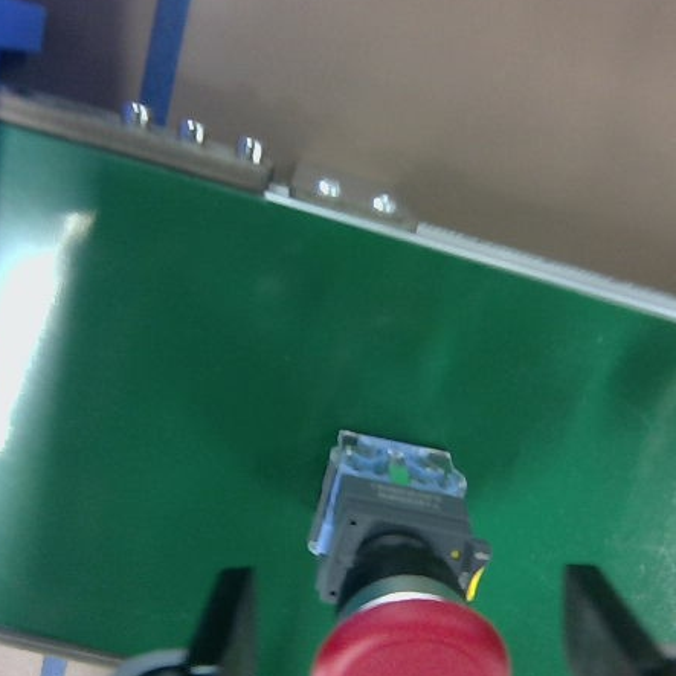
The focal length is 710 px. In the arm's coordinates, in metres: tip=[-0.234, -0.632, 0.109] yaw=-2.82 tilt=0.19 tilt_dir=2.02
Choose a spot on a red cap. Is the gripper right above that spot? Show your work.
Red cap: pixel (409, 655)
Going straight down, the gripper lands at: (405, 599)
Offset right in the image ~ -0.001 m
Offset up in the image ~ 0.000 m
Image right, in the arm's axes = (cos(yaw), sin(yaw)) = (cos(-2.82), sin(-2.82)) = (-0.949, -0.316)
Image up, in the arm's axes = (-sin(yaw), cos(yaw)) = (0.316, -0.949)
Move = offset right * image right + offset up * image up = -0.001 * (-0.949, -0.316) + 0.000 * (0.316, -0.949) = (0.001, 0.000) m
New position = tip + move = (-0.234, -0.632) + (0.001, 0.000) = (-0.233, -0.632) m
Distance to move = sqrt(0.001**2 + 0.000**2) = 0.001 m
Lined up (within 0.02 m)? 0.001 < 0.02, so yes
